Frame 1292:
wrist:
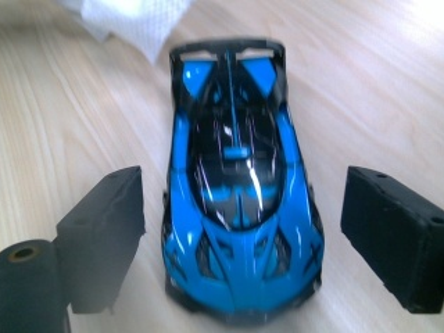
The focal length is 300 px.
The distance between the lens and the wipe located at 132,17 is 19 centimeters.
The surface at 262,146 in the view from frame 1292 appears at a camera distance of 14 centimeters.
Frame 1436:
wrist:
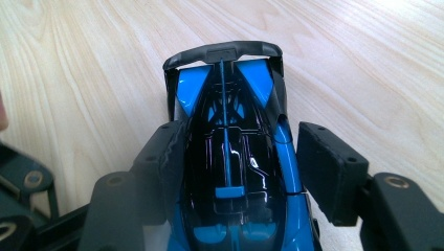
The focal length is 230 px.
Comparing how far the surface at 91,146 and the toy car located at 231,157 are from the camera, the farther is the surface at 91,146.
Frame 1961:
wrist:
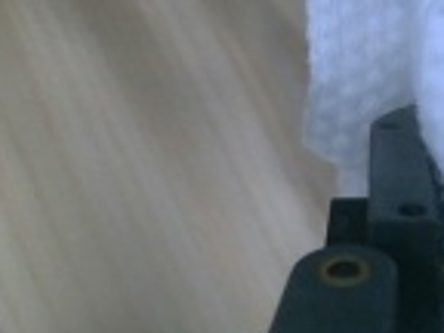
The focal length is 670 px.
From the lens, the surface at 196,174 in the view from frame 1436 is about 9 centimeters away.
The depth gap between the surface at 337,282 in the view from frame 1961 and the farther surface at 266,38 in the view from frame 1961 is 7 centimeters.
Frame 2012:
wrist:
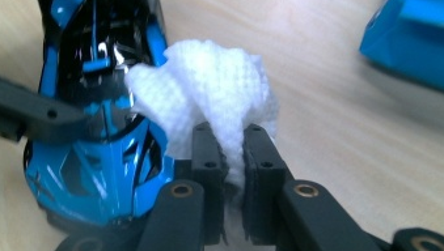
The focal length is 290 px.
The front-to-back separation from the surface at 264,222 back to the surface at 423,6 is 4 centimeters.
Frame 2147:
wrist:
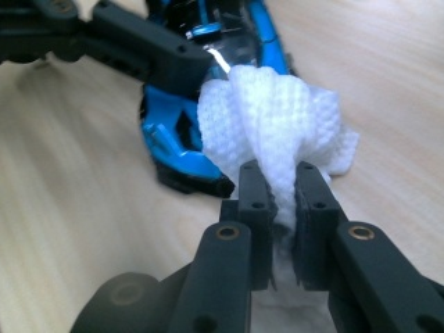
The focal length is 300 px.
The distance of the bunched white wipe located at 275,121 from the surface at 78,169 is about 11 centimeters.
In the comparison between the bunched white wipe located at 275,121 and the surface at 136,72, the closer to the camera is the bunched white wipe located at 275,121.
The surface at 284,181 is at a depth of 8 centimeters.
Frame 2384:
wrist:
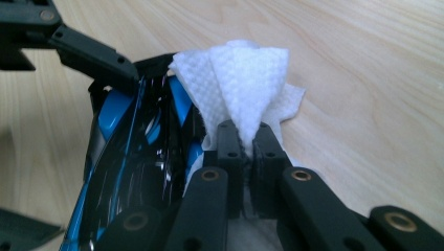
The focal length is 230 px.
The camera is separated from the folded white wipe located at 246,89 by 9 centimeters.
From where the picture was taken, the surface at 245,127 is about 9 centimeters away.
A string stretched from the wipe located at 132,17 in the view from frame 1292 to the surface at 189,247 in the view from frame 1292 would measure 15 centimeters.
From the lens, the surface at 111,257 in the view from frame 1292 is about 7 centimeters away.
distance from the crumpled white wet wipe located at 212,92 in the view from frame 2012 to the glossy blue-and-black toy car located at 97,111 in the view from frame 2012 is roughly 5 centimeters
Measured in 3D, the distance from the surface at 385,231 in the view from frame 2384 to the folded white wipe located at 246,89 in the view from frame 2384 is 6 centimeters.
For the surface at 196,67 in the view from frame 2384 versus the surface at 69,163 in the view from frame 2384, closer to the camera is the surface at 196,67 in the view from frame 2384.
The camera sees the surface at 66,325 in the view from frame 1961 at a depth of 13 centimeters.
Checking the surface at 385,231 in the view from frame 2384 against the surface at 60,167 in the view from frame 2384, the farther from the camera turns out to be the surface at 60,167 in the view from frame 2384.
